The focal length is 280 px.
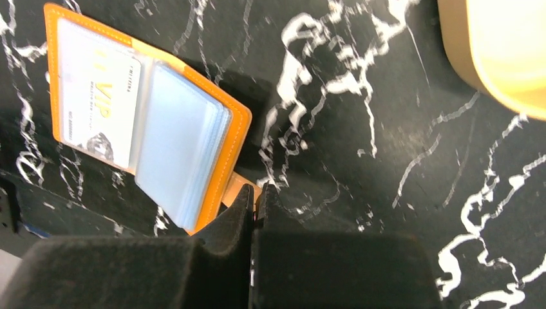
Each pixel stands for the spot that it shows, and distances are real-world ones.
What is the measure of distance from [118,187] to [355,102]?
202 mm

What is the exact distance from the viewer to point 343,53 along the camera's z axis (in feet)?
0.496

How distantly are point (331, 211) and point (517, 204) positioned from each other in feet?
0.357

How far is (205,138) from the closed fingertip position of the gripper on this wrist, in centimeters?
4.2

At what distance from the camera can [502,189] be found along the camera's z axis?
162 millimetres

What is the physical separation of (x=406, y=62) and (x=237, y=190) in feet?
0.420

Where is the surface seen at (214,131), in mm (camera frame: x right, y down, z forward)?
(-32, -14, 152)

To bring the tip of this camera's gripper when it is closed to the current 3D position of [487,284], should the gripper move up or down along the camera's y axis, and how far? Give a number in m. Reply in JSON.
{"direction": "down", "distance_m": 0.071}

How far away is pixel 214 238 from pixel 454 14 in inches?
4.72

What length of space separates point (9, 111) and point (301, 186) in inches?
9.71

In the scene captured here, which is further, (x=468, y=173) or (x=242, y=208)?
(x=468, y=173)

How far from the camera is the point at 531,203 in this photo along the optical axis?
16.1 centimetres

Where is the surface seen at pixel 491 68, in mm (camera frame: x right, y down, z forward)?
(103, -42, 130)

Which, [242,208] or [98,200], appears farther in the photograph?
[98,200]

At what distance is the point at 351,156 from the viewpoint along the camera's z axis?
0.574 ft

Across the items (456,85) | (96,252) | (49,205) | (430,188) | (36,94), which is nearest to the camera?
(96,252)

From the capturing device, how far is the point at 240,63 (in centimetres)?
16.7

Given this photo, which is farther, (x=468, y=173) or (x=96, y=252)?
(x=468, y=173)

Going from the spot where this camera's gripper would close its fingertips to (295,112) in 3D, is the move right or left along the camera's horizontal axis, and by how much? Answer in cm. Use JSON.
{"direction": "right", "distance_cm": 2.1}

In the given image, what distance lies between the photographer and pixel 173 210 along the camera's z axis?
0.186 metres

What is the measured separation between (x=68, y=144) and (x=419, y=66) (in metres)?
0.250

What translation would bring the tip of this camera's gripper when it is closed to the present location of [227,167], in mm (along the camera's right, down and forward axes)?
(-18, -12, 10)

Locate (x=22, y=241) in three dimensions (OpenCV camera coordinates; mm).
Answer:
(-278, 94, 307)

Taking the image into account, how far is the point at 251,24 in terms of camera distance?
0.512ft

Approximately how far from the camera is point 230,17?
157mm

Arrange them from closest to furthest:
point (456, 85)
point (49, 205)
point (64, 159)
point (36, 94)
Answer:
1. point (456, 85)
2. point (36, 94)
3. point (64, 159)
4. point (49, 205)

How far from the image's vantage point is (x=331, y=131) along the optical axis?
17.1cm
